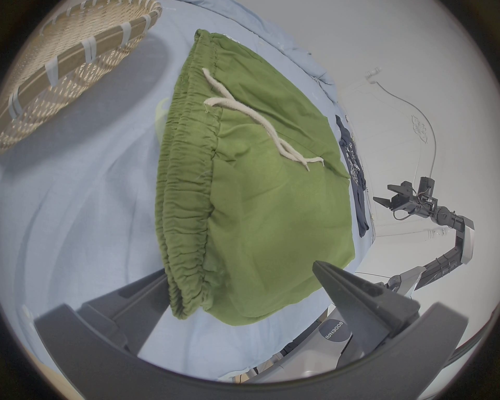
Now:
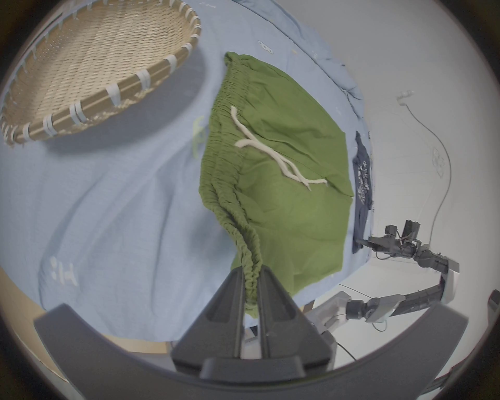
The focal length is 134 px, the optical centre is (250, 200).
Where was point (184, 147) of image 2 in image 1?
[145, 136]
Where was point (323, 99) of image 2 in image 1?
[298, 85]
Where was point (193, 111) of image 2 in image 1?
[155, 95]
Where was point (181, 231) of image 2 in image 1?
[155, 255]
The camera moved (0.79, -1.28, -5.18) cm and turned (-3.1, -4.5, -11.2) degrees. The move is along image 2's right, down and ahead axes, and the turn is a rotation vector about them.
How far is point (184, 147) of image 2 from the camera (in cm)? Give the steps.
In image 1: (145, 136)
Lens distortion: too large to triangulate
Depth by eye ≈ 14.7 cm
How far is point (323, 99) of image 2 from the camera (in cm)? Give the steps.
In image 1: (298, 85)
Lens distortion: too large to triangulate
Depth by eye ≈ 37.1 cm
